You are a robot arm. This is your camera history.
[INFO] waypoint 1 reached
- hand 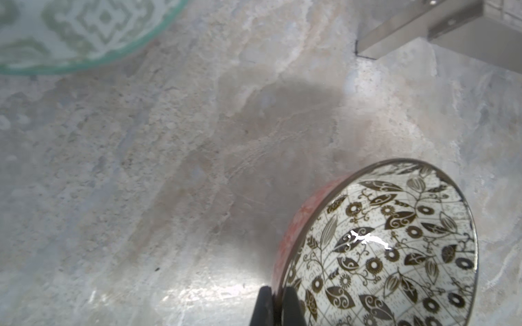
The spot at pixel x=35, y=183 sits 0.122m from the camera.
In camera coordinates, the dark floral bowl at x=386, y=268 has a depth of 0.145m.
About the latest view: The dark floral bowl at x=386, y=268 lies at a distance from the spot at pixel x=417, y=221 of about 0.036m.
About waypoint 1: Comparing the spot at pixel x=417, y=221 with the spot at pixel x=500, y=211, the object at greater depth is the spot at pixel x=500, y=211.
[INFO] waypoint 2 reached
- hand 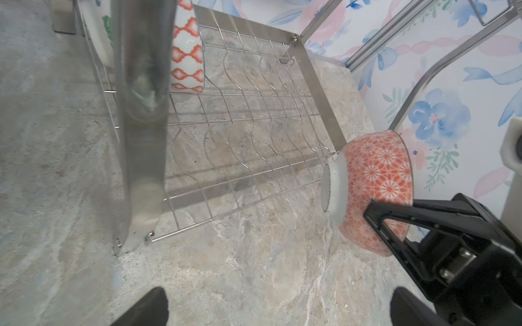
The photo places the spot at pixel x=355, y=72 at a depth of 0.778m.
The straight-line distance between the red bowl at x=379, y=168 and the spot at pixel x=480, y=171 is 0.577m.
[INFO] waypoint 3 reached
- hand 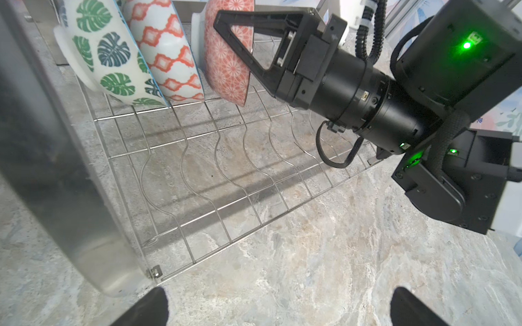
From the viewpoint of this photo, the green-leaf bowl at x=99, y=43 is 0.191m away.
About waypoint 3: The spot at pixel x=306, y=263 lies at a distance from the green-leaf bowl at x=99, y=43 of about 0.298m.
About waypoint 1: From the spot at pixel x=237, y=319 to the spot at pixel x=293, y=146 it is 0.109m.
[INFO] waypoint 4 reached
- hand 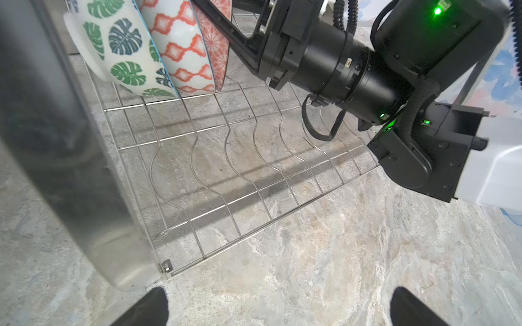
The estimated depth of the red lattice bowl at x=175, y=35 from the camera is 0.204m.
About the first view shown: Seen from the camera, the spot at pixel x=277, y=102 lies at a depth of 0.152m.
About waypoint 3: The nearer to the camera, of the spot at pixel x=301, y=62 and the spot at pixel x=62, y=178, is the spot at pixel x=62, y=178.
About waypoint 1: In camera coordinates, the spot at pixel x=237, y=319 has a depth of 0.149m.
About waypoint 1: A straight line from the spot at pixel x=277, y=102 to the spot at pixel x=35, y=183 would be 0.130m long.
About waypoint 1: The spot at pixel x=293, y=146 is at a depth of 0.156m.
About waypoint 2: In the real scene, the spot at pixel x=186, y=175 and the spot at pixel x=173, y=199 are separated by 0.035m, point to point.
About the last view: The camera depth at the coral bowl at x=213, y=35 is 0.218m.
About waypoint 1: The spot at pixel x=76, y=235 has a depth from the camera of 0.127m.
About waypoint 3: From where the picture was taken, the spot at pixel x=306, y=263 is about 0.300m away.
